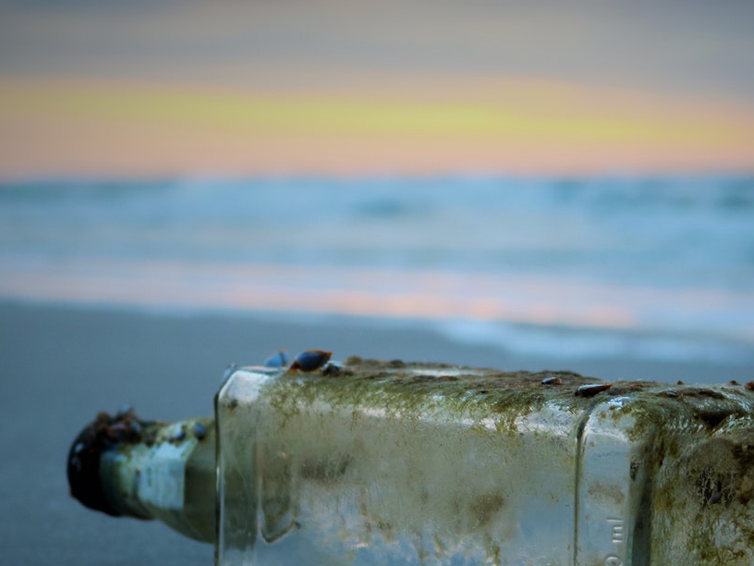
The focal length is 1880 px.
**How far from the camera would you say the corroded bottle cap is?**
The camera sees the corroded bottle cap at a depth of 64.1 centimetres.

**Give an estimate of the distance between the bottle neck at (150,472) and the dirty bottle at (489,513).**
The distance from the bottle neck at (150,472) to the dirty bottle at (489,513) is 13.9 centimetres.

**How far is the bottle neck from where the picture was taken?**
The distance between the lens and the bottle neck is 63.5 centimetres.

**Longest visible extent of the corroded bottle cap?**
In real life, the corroded bottle cap is about 3.6 centimetres long.

